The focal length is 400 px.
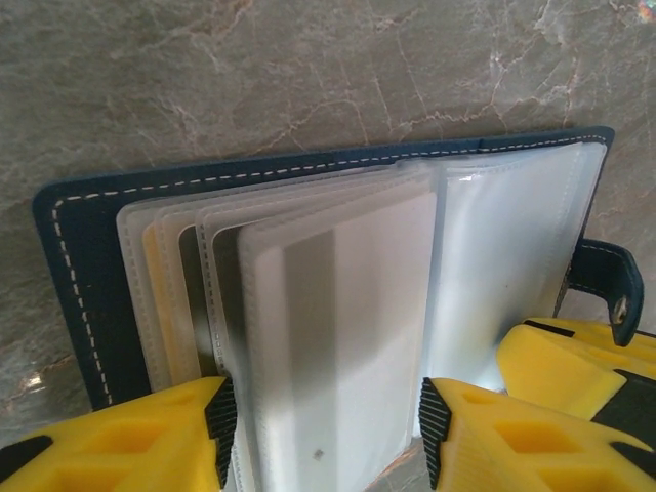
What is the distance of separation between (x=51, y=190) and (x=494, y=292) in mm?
125

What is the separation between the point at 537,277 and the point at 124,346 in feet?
0.447

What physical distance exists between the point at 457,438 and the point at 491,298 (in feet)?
0.237

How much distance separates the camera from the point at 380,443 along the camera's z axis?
0.129 m

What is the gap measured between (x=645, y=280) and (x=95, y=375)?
0.234 meters

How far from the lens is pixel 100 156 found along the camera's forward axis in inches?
2.90

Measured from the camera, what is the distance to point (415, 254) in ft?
0.343

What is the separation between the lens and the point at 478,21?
99mm

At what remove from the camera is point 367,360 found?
0.107 meters

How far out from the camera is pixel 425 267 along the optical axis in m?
0.108

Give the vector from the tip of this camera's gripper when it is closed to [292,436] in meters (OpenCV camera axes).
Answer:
(-0.009, 0.013, 0.007)

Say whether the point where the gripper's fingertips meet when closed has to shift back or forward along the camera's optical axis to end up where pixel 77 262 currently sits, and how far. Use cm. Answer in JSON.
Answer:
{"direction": "back", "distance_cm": 1.8}

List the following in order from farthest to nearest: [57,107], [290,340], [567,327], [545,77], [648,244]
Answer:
1. [648,244]
2. [567,327]
3. [545,77]
4. [290,340]
5. [57,107]

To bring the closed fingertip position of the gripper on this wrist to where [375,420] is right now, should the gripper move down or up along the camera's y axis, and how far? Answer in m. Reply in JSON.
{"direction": "down", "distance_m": 0.018}

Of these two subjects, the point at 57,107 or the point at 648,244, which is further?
the point at 648,244

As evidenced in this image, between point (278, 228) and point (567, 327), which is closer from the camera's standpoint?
point (278, 228)

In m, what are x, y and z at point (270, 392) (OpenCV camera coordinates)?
(-0.012, 0.033, 0.091)

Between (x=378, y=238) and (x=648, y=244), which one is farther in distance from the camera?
(x=648, y=244)

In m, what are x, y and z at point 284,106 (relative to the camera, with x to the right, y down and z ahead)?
(-0.008, -0.030, 0.085)

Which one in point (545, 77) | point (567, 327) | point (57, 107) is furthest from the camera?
point (567, 327)

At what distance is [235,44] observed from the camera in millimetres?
77

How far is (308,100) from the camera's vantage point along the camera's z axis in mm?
87

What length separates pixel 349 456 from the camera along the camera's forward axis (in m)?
0.122

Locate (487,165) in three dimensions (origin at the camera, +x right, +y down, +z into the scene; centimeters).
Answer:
(4.6, -2.3, 11.2)

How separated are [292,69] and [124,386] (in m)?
0.077

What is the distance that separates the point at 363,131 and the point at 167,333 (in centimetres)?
6.3

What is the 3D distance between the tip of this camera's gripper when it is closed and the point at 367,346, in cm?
1.8
